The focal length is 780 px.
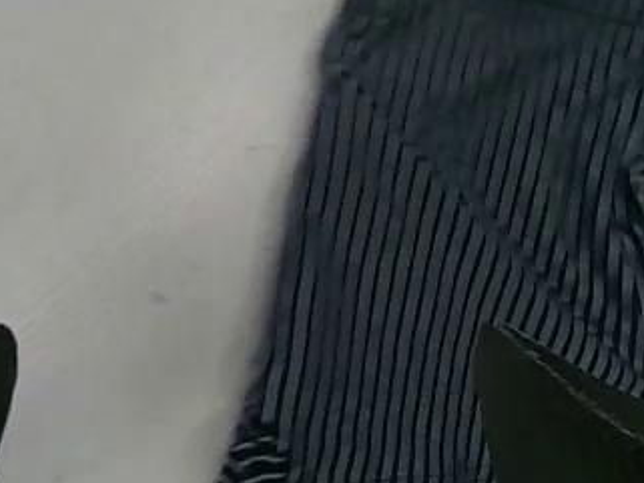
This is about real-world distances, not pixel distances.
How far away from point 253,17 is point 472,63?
0.299 ft

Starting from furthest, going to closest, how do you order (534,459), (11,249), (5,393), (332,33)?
1. (332,33)
2. (11,249)
3. (5,393)
4. (534,459)

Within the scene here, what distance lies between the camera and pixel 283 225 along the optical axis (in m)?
0.311

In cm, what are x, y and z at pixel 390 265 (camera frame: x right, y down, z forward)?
(2.7, 0.9, 31.0)

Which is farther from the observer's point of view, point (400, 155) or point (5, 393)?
point (400, 155)

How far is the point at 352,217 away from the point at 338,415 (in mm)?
77

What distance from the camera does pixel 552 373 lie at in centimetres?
11.6

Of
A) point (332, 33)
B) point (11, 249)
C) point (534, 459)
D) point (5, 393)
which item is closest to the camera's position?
point (534, 459)

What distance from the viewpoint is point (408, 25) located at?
1.039 ft

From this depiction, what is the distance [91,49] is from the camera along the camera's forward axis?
30.0cm

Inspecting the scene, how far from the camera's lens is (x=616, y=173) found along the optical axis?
332 mm

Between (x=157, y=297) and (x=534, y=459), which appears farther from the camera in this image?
(x=157, y=297)

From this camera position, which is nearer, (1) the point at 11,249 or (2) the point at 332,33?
(1) the point at 11,249

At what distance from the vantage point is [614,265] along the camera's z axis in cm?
32.8

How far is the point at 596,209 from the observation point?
0.327 meters

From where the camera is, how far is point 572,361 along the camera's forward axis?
323mm

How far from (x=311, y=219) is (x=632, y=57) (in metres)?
0.156

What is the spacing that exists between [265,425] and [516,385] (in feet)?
0.627

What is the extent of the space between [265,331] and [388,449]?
0.066 m

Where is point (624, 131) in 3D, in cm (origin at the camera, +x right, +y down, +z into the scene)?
(12.8, -4.7, 33.3)

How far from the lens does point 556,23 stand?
327mm

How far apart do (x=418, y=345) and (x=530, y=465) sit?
0.633 ft

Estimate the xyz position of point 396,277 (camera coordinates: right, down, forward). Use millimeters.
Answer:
(29, 14, 311)
